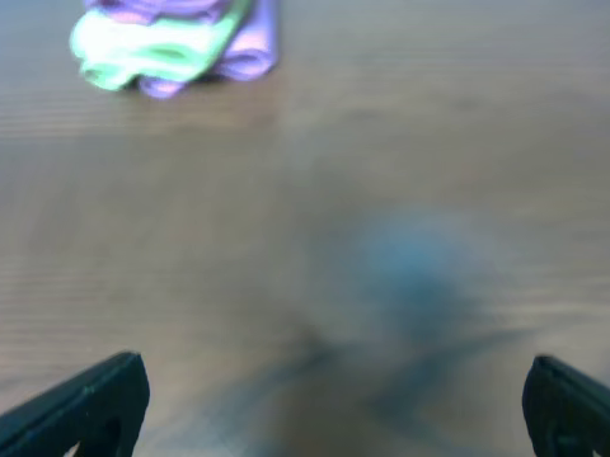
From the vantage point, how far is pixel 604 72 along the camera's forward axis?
0.325 m

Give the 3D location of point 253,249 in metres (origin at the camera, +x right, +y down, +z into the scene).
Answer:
(-0.032, 0.013, 0.262)

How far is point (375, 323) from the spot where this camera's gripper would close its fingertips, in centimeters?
13.9

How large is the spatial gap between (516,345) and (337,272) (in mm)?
106

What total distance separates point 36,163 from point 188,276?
166mm

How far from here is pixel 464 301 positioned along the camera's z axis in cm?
23.0

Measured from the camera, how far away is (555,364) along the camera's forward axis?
0.082 metres

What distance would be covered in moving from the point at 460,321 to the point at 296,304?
0.304 ft

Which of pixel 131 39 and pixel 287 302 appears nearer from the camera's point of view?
pixel 287 302

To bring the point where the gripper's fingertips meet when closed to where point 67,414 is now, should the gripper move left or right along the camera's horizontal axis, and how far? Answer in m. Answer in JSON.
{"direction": "left", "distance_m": 0.045}

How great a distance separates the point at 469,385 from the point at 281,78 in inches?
10.87

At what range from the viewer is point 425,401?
8.01 inches

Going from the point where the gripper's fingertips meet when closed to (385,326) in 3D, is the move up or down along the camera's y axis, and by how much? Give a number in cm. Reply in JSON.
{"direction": "down", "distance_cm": 2.1}

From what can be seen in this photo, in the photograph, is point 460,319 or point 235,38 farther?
point 235,38

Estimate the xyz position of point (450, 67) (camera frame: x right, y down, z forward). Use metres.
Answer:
(0.124, -0.137, 0.344)

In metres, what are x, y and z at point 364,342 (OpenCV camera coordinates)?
(0.032, 0.062, 0.223)

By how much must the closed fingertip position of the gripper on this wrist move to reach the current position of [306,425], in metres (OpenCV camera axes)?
(-0.004, 0.064, 0.108)

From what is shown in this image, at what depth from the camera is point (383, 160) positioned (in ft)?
0.960

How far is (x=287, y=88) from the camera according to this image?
34.5 centimetres

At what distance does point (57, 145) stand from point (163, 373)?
21.1cm

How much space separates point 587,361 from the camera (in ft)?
0.673

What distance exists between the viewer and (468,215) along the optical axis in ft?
0.856

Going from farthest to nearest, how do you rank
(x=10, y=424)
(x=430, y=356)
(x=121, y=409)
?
(x=430, y=356) → (x=121, y=409) → (x=10, y=424)

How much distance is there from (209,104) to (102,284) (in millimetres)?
165

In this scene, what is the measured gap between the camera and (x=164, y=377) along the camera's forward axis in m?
0.224

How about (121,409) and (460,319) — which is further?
(460,319)

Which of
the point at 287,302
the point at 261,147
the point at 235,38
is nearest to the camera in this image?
the point at 287,302
